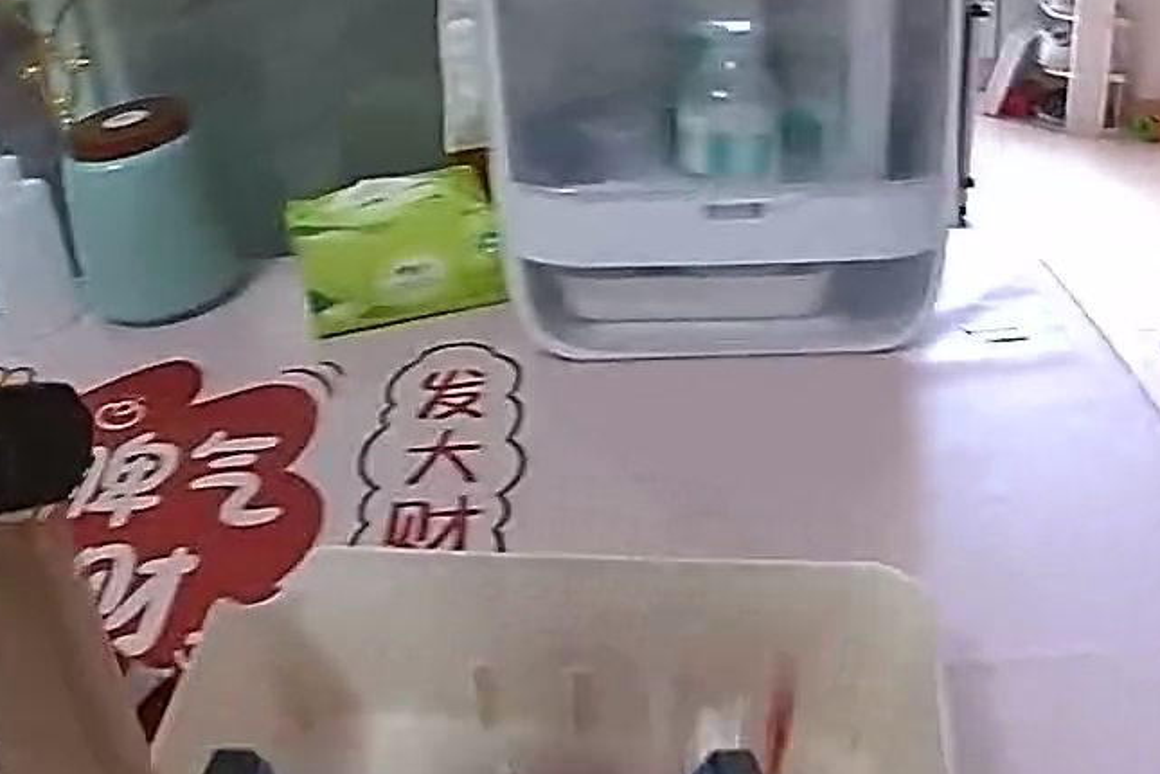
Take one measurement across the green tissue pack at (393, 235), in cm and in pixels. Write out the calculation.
Physical size ≈ 9.4 cm
Edges: (382, 179), (411, 322)
Size in pixels = sqrt((411 - 382)^2 + (322 - 179)^2) = 146 px
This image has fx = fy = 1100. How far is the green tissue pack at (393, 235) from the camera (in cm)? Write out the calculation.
Distance from the camera = focal length * physical size / size in pixels = 1100 * 9.4 / 146 = 70.8 cm
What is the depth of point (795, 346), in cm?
61.2
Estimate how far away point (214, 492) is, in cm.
57.5
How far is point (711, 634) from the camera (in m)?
0.38
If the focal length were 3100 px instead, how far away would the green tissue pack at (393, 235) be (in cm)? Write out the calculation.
Distance from the camera = focal length * physical size / size in pixels = 3100 * 9.4 / 146 = 199.6 cm
